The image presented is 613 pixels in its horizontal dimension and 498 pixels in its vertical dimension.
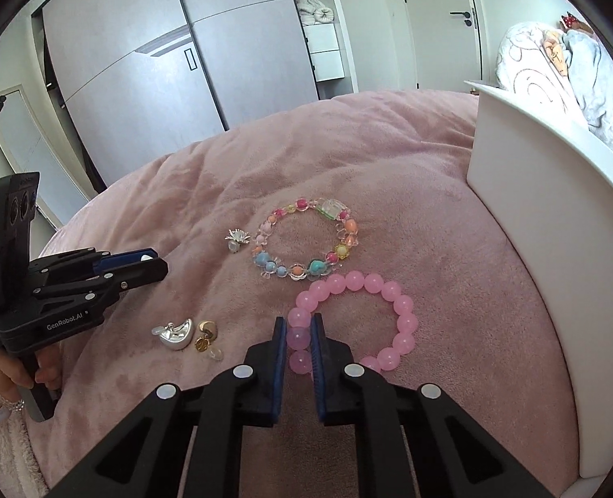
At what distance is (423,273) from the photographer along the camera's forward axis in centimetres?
14.3

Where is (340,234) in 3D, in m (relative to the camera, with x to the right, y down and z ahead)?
(0.024, -0.010, 0.175)

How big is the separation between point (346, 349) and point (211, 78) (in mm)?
1521

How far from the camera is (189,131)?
1239 millimetres

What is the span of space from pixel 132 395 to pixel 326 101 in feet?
1.441

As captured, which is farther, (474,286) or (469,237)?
(469,237)

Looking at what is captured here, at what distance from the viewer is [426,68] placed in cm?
156.6

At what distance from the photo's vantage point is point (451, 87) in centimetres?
141.0

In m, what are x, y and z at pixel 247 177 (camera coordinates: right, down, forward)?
(-0.062, -0.076, 0.252)

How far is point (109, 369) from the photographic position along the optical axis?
12.4 cm

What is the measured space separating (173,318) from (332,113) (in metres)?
0.302

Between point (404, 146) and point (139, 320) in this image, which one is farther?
point (404, 146)

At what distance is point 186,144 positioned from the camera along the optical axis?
50.55 inches

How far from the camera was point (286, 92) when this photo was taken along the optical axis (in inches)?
50.14

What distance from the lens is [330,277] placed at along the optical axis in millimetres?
152

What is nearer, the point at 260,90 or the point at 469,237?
the point at 469,237

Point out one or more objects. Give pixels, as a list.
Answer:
- white box wall (514, 184)
- multicoloured bead bracelet (306, 245)
- pink bead bracelet (364, 314)
- small silver flower ring (237, 239)

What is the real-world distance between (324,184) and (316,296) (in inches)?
4.55
